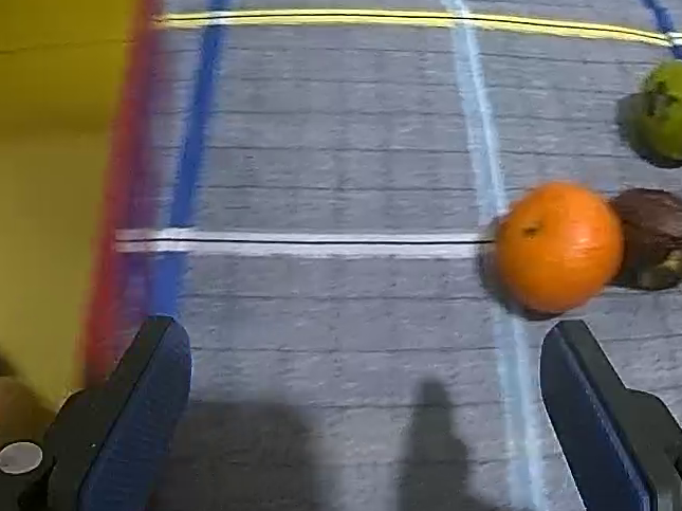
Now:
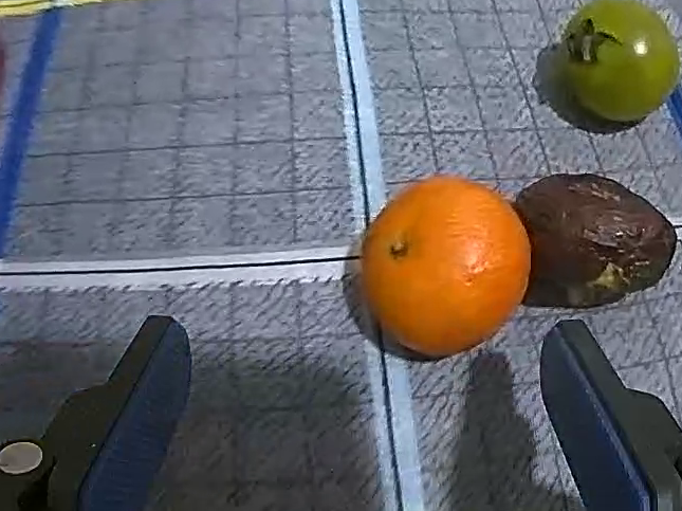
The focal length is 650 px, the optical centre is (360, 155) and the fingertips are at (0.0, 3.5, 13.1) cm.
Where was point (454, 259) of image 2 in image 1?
[572, 239]
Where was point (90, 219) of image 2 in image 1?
[268, 201]
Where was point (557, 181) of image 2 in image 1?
[636, 192]
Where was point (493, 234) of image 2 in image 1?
[599, 222]
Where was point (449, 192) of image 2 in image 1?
[565, 191]
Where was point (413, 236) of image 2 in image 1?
[544, 220]
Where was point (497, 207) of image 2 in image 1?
[600, 205]
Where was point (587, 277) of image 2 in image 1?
[657, 262]
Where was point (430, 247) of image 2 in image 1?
[556, 228]
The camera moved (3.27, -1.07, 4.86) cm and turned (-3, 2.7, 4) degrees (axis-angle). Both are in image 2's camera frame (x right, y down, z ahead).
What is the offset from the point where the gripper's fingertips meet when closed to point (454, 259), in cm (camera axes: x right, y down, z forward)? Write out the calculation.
Same point in image 1: (572, 239)
Lens distortion: too large to triangulate
Estimated depth ≈ 12.5 cm
Right of the camera = (x - centre x) × depth / focal length = (454 - 360) × 12.5 / 650 = 1.8 cm
Down from the camera = (y - centre y) × depth / focal length = (259 - 155) × 12.5 / 650 = 2.0 cm
From the fingertips = (right, down, depth) - fingertips = (1.8, 2.0, 12.5) - (0.0, 3.5, 13.1) = (1.8, -1.5, -0.6) cm
Between the fingers? maybe
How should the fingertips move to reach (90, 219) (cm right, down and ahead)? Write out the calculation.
Same point in image 1: (268, 201)
Lens distortion: too large to triangulate
Estimated depth ≈ 16.3 cm
Right of the camera ≈ -7.2 cm
Down from the camera ≈ 1.7 cm
From the fingertips = (right, down, depth) - fingertips = (-7.2, 1.7, 16.3) - (0.0, 3.5, 13.1) = (-7.2, -1.8, 3.2) cm
Between the fingers? no
